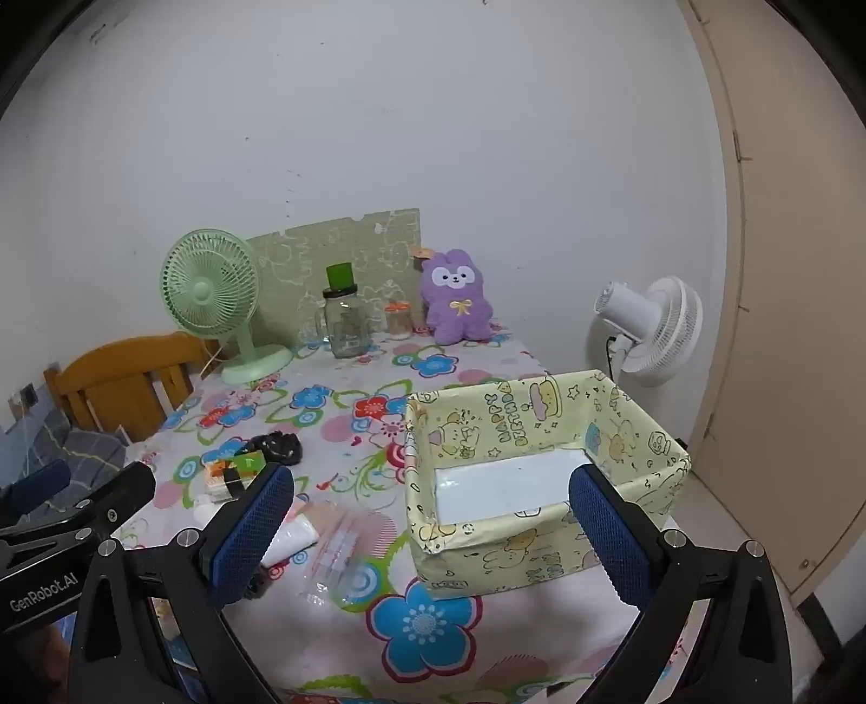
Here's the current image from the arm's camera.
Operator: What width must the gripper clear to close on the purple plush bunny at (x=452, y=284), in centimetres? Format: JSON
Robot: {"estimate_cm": 11.7}
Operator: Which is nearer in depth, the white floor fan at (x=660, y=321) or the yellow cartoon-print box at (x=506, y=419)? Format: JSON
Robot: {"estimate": "yellow cartoon-print box"}
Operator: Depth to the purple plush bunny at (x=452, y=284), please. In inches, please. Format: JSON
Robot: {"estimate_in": 26.2}
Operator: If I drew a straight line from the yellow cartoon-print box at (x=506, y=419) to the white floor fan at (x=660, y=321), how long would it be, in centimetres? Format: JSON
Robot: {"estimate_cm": 59.0}
